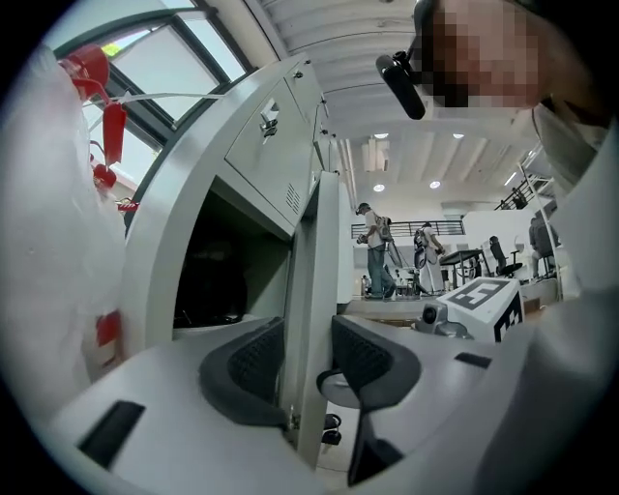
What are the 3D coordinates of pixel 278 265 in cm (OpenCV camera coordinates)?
(-8.6, 4.8, 38.1)

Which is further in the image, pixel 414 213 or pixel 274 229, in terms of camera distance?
pixel 414 213

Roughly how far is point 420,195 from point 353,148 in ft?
12.446

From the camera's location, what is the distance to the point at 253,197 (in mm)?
228

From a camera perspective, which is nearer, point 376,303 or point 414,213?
point 376,303

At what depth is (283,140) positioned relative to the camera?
1.051 feet

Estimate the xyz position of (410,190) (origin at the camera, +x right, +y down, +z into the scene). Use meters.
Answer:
(4.656, -2.635, 5.773)

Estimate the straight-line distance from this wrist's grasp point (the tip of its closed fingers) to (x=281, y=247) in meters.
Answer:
0.297

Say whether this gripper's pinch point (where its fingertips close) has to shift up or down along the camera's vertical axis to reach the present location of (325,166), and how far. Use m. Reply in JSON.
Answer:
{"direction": "up", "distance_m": 0.488}

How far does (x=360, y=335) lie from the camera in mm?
77

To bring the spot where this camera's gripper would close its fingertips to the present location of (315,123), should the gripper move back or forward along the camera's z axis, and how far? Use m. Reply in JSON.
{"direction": "forward", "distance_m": 0.493}

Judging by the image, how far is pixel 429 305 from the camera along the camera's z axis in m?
0.122

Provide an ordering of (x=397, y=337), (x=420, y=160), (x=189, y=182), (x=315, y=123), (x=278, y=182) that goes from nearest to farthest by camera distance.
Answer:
(x=397, y=337) → (x=189, y=182) → (x=278, y=182) → (x=315, y=123) → (x=420, y=160)

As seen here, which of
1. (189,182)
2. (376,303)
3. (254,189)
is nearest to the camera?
(189,182)

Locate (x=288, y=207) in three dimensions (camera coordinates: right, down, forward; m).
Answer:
(-0.053, -0.098, 0.346)

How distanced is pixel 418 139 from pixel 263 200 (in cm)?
621.6

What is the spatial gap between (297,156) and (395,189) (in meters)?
7.475

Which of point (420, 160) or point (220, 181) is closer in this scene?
point (220, 181)

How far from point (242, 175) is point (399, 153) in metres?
6.334

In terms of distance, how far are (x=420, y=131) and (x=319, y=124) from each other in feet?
7.097

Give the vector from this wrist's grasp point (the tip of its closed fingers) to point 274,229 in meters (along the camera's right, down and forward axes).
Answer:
(-0.086, -0.092, 0.199)

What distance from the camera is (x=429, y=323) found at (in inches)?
4.52

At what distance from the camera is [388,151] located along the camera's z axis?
4.372 metres

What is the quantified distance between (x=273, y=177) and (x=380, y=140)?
573.7cm

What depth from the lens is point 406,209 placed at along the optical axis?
5.922 m

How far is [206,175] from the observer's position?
144 millimetres

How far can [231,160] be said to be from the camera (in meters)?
0.178
